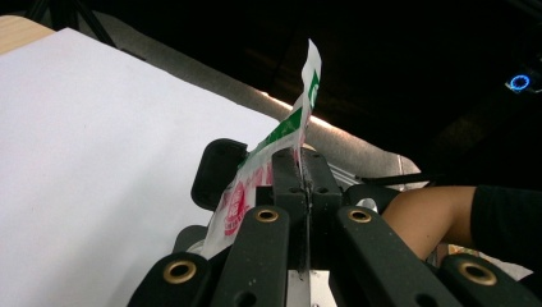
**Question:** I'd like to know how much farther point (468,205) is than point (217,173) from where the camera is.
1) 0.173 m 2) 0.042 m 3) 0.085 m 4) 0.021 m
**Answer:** 1

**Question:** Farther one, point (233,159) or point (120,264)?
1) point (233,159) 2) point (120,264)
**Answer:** 2

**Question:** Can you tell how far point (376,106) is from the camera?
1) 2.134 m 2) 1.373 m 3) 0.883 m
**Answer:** 2

